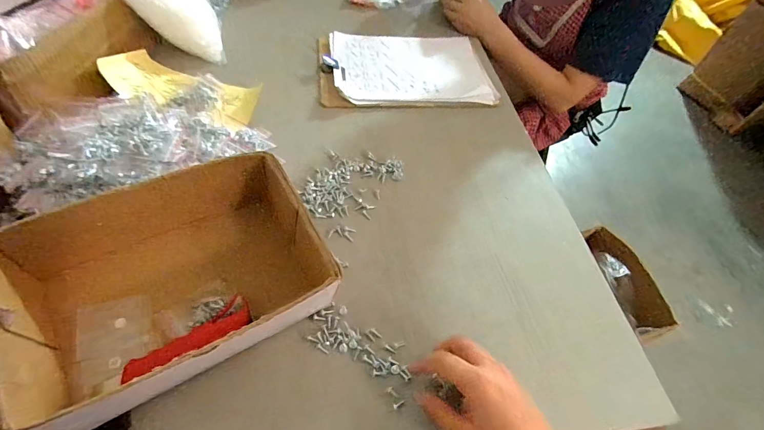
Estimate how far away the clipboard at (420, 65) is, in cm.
69.6
